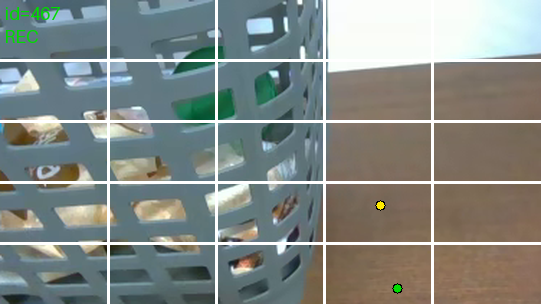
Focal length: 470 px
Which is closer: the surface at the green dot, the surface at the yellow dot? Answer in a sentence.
Between the surface at the green dot and the surface at the yellow dot, the one that comes first in depth is the surface at the green dot.
